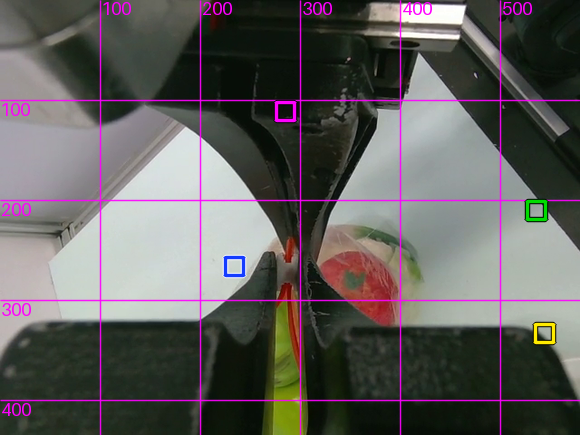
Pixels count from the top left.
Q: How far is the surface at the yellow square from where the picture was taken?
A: ~28.9 centimetres
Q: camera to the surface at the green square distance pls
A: ~30.3 centimetres
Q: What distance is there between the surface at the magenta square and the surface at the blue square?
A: ~39.3 centimetres
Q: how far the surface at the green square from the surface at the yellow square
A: ~10.4 centimetres
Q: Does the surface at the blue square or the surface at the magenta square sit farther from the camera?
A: the surface at the blue square
